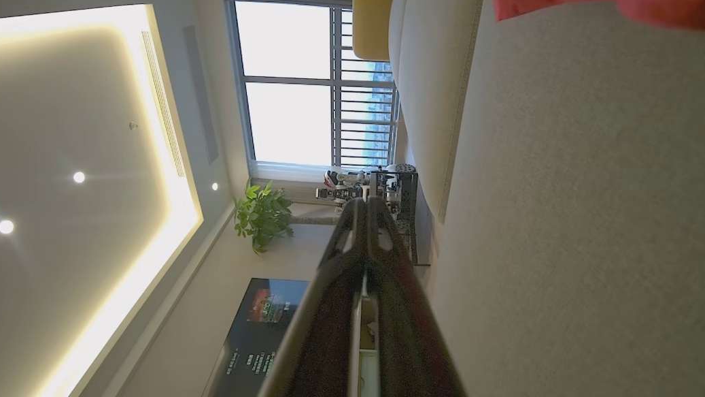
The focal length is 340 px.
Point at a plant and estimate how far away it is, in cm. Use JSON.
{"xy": [262, 215], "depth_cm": 376.4}
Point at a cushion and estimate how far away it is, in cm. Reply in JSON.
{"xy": [429, 103], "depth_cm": 76.3}
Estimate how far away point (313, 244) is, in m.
3.87
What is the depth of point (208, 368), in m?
2.64
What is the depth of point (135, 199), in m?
3.01
